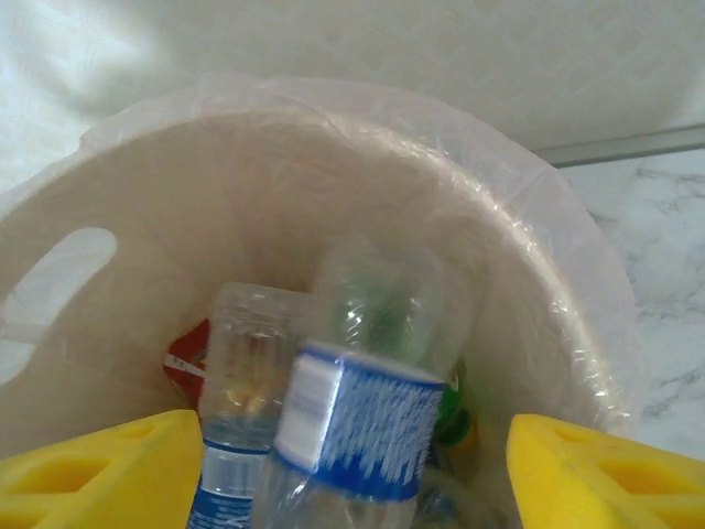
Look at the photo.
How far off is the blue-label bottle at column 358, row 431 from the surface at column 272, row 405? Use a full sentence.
Measured in 3D, the distance from the surface at column 272, row 405 to the blue-label bottle at column 358, row 431 is 8 cm.
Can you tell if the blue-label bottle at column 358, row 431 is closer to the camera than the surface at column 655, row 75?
Yes
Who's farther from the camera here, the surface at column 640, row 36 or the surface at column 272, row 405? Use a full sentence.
Between the surface at column 640, row 36 and the surface at column 272, row 405, the more distant from the lens is the surface at column 640, row 36.
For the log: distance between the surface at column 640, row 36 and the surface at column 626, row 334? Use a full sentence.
The surface at column 640, row 36 and the surface at column 626, row 334 sit about 38 cm from each other.
